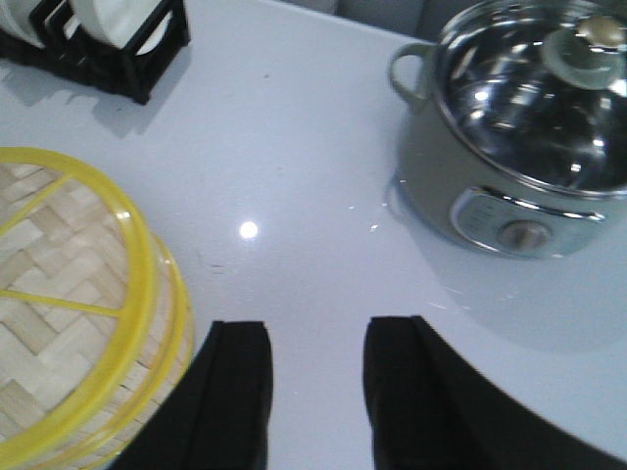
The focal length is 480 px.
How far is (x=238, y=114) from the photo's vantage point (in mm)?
574

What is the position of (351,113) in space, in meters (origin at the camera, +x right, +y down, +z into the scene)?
(0.050, -0.135, 0.588)

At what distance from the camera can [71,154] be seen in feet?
1.730

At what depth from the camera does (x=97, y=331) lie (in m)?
0.315

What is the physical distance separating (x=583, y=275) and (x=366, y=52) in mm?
374

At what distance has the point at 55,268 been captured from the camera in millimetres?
322

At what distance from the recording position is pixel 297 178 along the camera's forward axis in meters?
0.537

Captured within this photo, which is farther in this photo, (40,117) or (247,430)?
(40,117)

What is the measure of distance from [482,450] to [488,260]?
18.40 inches

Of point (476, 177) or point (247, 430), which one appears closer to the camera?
point (247, 430)

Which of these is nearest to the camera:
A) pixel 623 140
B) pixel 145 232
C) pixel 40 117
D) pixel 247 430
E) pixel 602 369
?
pixel 247 430

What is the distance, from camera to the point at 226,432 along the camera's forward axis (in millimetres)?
76

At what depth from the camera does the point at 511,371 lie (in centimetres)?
44.9

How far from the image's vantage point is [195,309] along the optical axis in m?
0.455

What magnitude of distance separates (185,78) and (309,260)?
28.2cm

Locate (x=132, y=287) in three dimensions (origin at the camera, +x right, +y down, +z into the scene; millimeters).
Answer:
(-121, 44, 332)

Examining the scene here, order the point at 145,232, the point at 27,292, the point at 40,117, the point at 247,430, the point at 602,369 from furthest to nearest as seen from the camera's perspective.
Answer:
the point at 40,117 > the point at 602,369 > the point at 145,232 > the point at 27,292 > the point at 247,430

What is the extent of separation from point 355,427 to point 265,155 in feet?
0.980

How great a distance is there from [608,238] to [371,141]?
0.917ft

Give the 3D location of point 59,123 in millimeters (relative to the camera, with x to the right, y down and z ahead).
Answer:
(-281, -112, 544)

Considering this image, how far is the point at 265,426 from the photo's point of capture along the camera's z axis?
0.086 meters

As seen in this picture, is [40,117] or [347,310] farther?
[40,117]

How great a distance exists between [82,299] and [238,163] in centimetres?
25.9
